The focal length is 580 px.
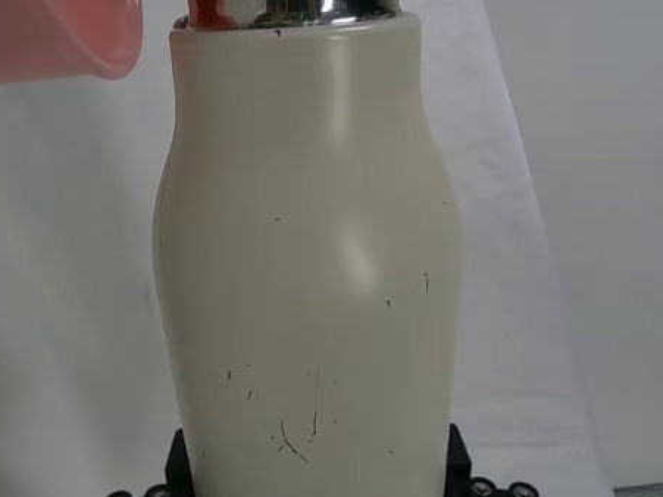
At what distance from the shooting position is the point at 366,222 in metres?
0.10

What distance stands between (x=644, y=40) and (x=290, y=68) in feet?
2.23

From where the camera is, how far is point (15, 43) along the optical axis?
9.3 cm

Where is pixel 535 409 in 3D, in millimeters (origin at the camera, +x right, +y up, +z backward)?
(179, -142, -517)

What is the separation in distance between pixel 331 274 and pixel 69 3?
3.39 inches

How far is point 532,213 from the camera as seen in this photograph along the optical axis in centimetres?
56.5

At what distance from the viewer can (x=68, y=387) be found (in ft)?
0.75

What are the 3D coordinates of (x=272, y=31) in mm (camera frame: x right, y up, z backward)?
(-10, 35, -94)

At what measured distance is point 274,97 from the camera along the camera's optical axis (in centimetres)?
9.7

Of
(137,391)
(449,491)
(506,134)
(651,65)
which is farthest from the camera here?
(651,65)

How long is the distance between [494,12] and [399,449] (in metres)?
0.62

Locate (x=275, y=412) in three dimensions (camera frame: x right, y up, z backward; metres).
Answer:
(-0.011, -0.033, -0.117)

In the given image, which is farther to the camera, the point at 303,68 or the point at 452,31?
the point at 452,31

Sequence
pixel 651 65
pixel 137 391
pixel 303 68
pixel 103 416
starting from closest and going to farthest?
pixel 303 68, pixel 103 416, pixel 137 391, pixel 651 65

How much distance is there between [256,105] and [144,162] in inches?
11.67

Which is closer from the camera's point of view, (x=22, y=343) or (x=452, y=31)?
(x=22, y=343)

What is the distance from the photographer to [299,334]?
0.355ft

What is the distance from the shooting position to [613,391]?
661mm

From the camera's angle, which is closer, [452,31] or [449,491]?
[449,491]

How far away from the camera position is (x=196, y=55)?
99 millimetres

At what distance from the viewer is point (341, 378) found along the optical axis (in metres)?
0.11

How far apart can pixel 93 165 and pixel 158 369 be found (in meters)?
0.12

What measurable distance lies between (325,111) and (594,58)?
2.123ft
